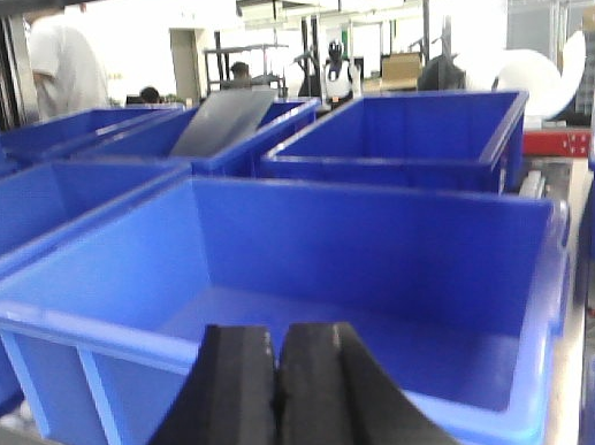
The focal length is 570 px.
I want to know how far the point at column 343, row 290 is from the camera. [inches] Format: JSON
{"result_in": 28.0}
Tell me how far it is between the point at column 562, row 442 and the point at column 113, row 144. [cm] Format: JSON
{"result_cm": 91.0}
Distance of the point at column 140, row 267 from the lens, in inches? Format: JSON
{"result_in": 27.4}
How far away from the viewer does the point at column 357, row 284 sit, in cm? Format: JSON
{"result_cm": 69.9}
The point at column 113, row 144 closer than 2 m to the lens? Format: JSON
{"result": true}
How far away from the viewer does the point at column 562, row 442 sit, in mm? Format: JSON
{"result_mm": 459}
